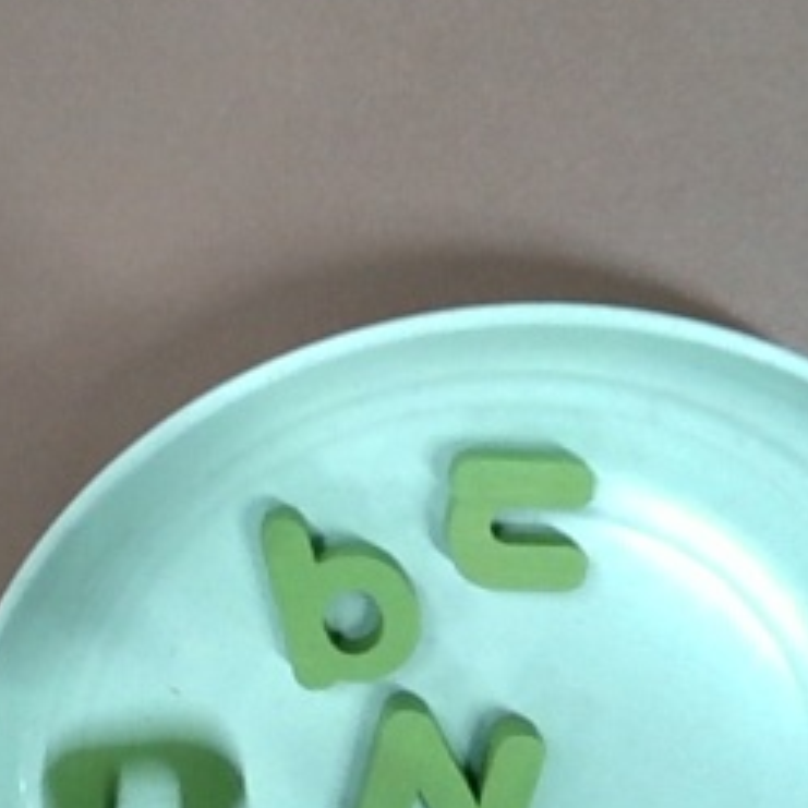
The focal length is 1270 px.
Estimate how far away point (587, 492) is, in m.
0.207
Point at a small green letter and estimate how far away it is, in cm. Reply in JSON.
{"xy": [410, 767], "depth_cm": 22.2}
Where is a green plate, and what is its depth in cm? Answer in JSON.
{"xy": [731, 770], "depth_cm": 22.3}
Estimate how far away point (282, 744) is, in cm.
22.9
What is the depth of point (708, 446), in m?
0.205
